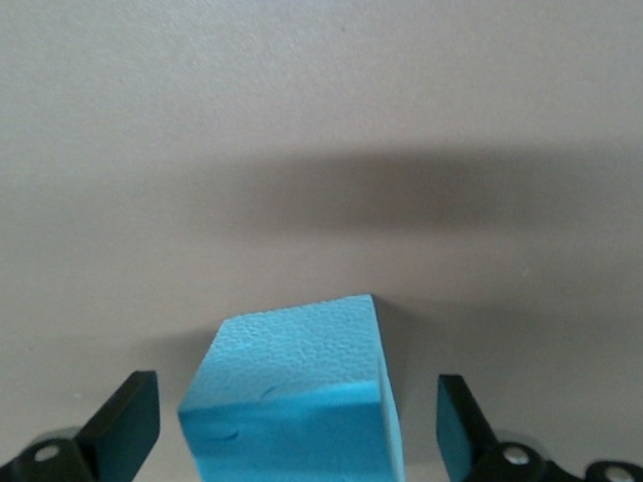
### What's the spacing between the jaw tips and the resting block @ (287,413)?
2.5 centimetres

